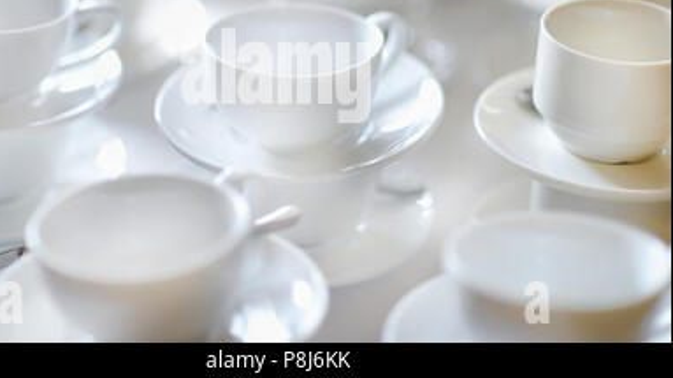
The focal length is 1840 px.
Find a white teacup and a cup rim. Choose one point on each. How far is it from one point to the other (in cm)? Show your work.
White teacup: pixel (148, 257), depth ≈ 79.1 cm
Cup rim: pixel (151, 276), depth ≈ 74.3 cm
Gap in the image plane ≈ 0.6 cm
Depth gap = 79.1 - 74.3 = 4.8 cm
Straight-line distance = √(gap in the image plane² + depth gap²) = √(0.6² + 4.8²) = 4.8 cm
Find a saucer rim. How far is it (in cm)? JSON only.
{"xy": [266, 243], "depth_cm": 81.5}
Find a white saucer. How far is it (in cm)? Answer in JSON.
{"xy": [255, 313], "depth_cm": 80.5}
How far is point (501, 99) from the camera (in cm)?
94.7
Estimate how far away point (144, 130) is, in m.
1.00
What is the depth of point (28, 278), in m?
0.81
